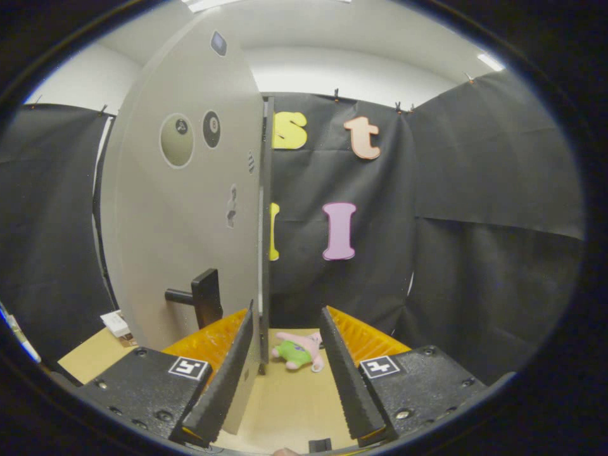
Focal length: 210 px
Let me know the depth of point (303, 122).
Roughly 93.3cm from the viewpoint.
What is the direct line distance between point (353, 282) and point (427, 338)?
I'd say 57.3cm.
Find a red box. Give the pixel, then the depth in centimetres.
I don't see any red box in this image.
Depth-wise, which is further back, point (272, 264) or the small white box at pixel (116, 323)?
Point (272, 264), by depth.
